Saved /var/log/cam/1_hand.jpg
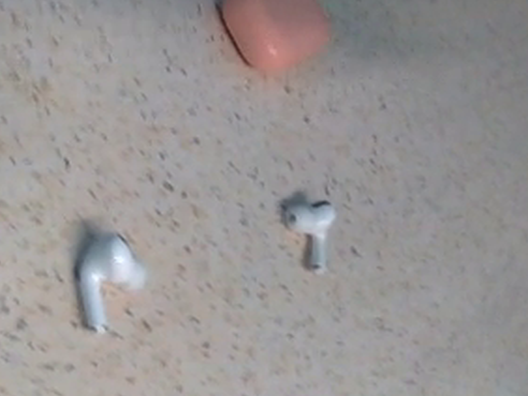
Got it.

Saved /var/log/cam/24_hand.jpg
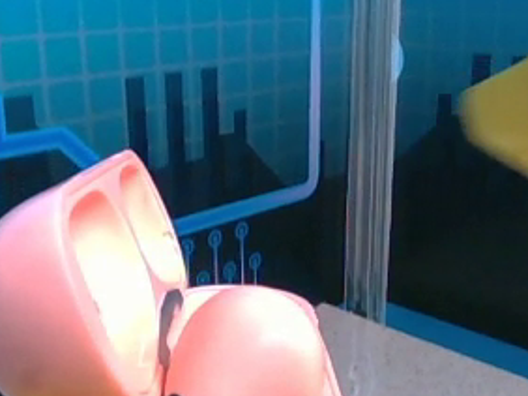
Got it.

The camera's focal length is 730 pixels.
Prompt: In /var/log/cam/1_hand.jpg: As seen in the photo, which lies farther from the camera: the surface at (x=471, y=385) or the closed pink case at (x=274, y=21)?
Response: The surface at (x=471, y=385)

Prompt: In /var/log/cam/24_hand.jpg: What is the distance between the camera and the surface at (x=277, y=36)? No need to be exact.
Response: About 75 centimeters

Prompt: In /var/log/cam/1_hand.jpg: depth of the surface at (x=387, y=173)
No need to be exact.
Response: About 40 centimeters

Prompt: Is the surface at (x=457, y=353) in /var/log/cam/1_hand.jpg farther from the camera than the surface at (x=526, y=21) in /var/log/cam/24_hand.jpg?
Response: No

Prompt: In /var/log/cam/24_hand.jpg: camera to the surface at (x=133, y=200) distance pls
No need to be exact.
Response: About 9 centimeters

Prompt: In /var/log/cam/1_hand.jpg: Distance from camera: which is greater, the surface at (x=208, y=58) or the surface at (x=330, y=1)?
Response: The surface at (x=330, y=1)

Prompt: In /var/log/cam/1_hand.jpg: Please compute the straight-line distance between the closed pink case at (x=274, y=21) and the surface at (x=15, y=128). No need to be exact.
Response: About 14 centimeters

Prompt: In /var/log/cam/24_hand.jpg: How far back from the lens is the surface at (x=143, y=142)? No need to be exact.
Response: About 65 centimeters

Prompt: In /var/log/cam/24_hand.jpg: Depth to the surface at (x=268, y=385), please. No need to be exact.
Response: About 6 centimeters

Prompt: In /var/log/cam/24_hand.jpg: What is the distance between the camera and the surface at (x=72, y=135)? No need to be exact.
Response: About 60 centimeters

